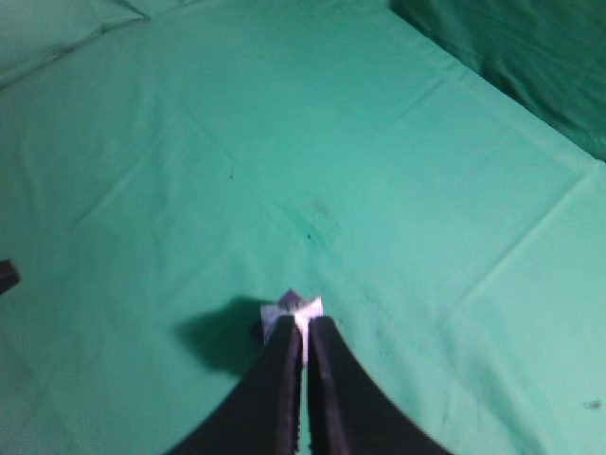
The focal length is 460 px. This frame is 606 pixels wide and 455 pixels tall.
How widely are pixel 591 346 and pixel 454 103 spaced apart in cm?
35.5

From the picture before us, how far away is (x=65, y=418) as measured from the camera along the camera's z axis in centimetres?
46.9

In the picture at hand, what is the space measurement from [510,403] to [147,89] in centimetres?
61.0

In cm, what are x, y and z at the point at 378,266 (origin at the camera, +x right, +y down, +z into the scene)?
(8.8, 6.8, 55.6)

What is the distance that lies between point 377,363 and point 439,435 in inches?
3.55

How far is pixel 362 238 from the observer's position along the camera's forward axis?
57.3 centimetres

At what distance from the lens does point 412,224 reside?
1.912ft

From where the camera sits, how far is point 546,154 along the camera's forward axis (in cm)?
62.7

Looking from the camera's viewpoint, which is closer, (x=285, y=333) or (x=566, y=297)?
(x=285, y=333)

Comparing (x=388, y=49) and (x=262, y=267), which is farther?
(x=388, y=49)

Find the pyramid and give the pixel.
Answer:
(292,306)

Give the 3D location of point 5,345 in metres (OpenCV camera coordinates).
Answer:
(-0.321, 0.145, 0.502)

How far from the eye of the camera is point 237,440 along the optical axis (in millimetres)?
66

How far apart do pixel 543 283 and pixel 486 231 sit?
8.6cm

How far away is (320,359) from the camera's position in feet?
0.30

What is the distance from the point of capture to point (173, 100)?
666mm

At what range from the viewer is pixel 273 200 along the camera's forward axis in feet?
1.96
